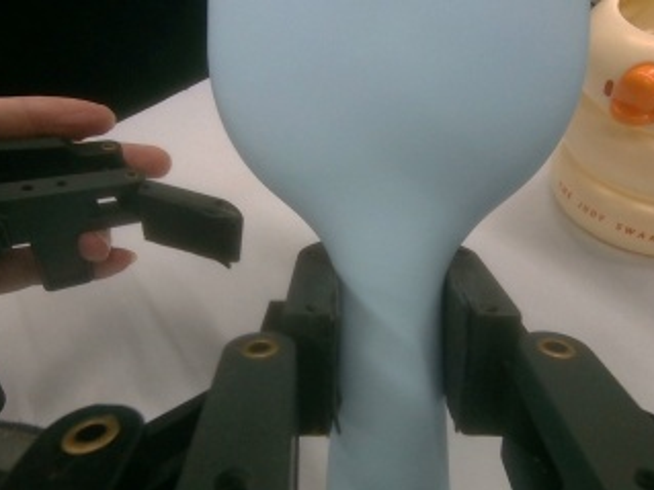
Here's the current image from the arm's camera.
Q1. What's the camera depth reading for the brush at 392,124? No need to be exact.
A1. 8 cm.

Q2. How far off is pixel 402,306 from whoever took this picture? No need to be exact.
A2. 8 cm.

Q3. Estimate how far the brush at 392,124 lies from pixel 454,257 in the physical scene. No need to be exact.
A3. 3 cm.

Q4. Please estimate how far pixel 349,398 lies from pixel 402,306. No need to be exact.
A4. 2 cm.

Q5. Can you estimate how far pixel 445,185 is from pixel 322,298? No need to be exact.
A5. 3 cm.

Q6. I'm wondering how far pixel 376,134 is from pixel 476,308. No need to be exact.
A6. 3 cm.

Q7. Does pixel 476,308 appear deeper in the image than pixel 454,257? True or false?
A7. False.

